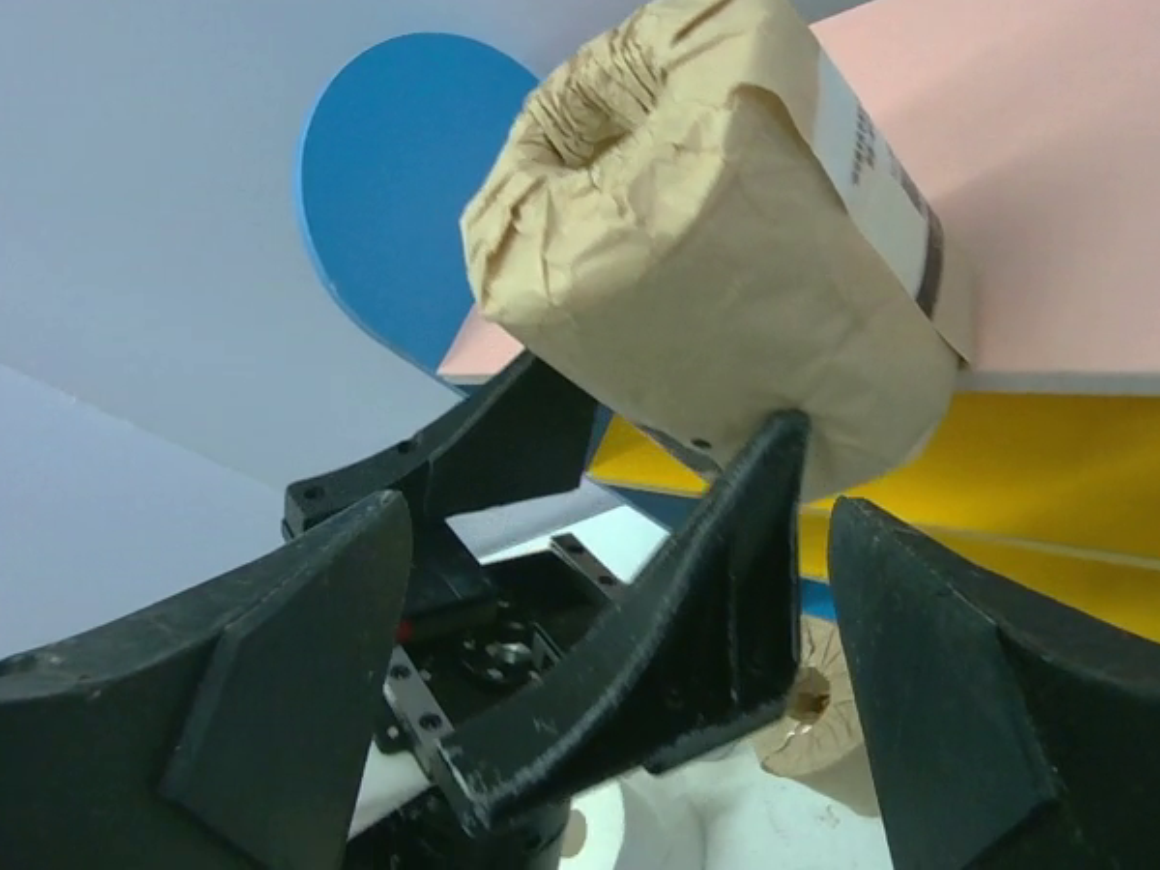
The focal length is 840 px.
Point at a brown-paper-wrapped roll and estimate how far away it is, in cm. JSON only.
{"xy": [710, 256], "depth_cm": 18.3}
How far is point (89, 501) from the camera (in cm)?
84.0
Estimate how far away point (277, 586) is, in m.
0.10
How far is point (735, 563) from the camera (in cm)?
21.6
